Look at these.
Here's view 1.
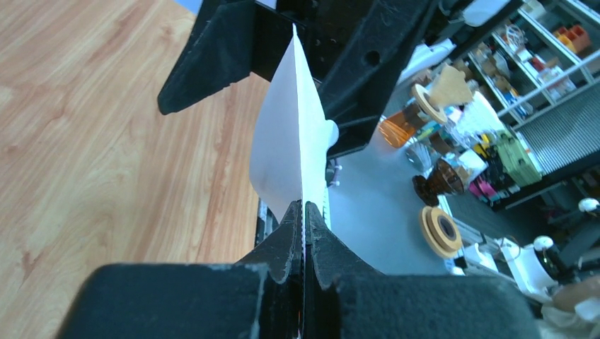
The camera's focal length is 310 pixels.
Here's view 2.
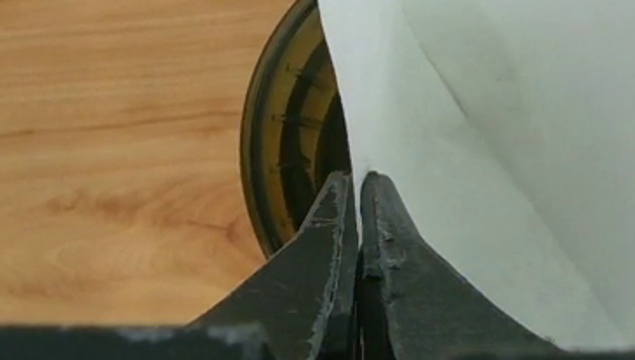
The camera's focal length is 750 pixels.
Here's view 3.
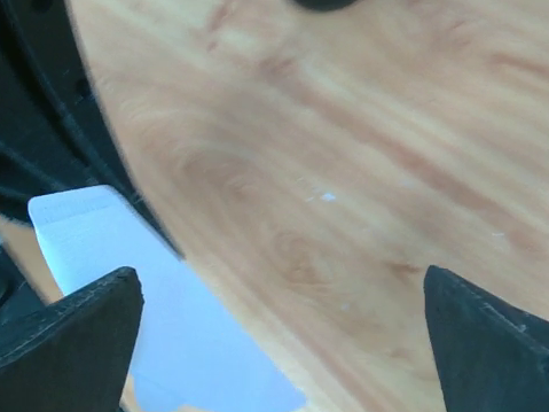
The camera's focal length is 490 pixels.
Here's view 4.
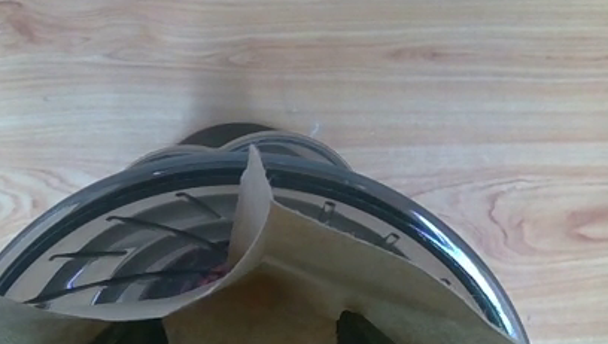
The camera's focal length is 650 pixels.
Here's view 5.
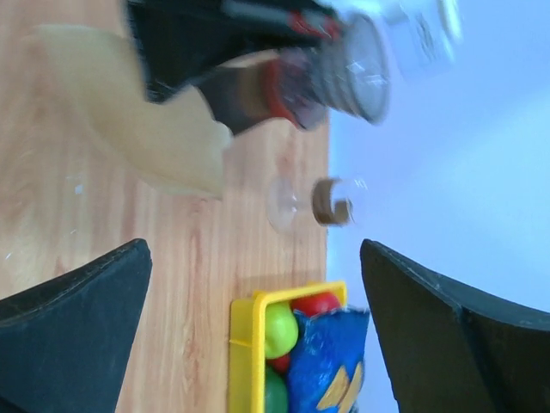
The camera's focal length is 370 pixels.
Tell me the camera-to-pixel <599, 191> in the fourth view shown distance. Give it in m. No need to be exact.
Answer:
Roughly 0.3 m.
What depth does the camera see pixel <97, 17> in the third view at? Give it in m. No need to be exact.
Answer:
Maybe 0.5 m.
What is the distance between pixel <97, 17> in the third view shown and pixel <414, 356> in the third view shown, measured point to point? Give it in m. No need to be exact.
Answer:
They're about 0.4 m apart.
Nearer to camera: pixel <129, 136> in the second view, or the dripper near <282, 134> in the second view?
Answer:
That's the dripper near <282, 134> in the second view.
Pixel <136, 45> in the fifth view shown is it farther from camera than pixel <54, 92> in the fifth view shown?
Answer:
No.
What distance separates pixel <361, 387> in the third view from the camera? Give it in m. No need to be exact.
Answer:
Looks like 0.3 m.
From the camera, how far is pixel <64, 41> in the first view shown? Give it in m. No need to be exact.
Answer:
That's 0.4 m.
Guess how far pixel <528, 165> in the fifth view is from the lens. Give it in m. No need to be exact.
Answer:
Estimated at 0.6 m.
